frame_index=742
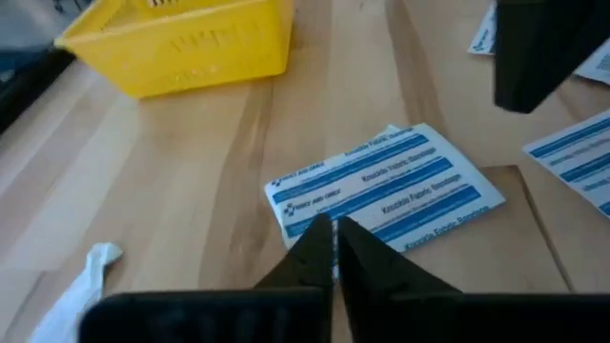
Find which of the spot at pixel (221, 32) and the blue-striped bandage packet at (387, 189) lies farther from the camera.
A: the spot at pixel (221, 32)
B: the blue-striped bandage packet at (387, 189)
A
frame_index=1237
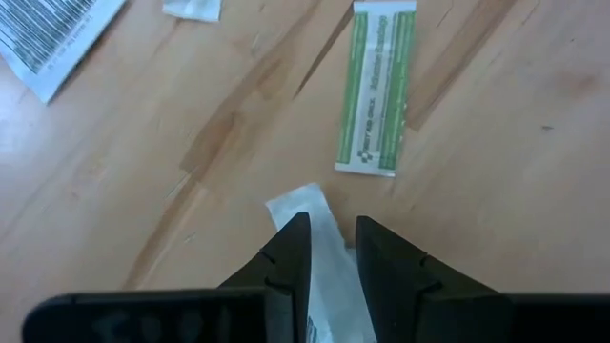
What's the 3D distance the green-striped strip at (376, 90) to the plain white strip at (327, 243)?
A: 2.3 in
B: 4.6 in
A
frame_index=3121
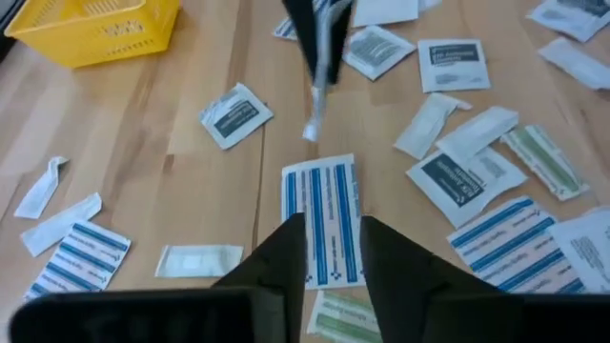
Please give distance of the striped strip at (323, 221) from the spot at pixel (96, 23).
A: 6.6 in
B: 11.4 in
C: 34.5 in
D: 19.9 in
B
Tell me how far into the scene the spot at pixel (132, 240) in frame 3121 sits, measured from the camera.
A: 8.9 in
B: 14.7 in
A
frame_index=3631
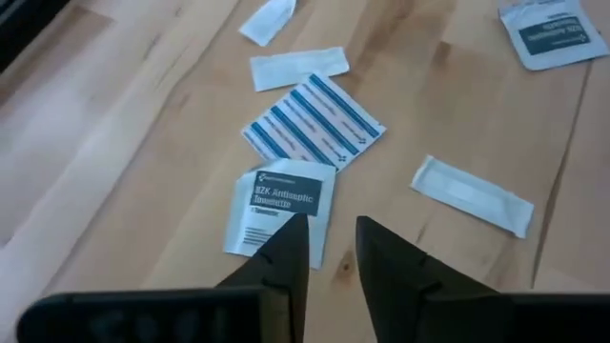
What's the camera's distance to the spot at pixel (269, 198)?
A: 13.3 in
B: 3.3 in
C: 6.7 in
C
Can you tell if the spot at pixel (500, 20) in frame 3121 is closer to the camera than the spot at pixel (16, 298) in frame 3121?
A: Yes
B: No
B
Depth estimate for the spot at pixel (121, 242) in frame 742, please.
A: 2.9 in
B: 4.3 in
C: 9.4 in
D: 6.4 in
D
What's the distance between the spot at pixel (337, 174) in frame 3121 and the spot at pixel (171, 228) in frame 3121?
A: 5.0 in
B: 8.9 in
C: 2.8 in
A
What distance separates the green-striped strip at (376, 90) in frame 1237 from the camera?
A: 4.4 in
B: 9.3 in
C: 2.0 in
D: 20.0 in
A
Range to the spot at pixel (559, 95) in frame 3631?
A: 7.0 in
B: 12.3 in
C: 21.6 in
A
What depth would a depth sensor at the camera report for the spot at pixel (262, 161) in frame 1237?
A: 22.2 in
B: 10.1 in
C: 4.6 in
C
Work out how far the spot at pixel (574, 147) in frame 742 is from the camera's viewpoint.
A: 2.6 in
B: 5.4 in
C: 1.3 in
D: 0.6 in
B
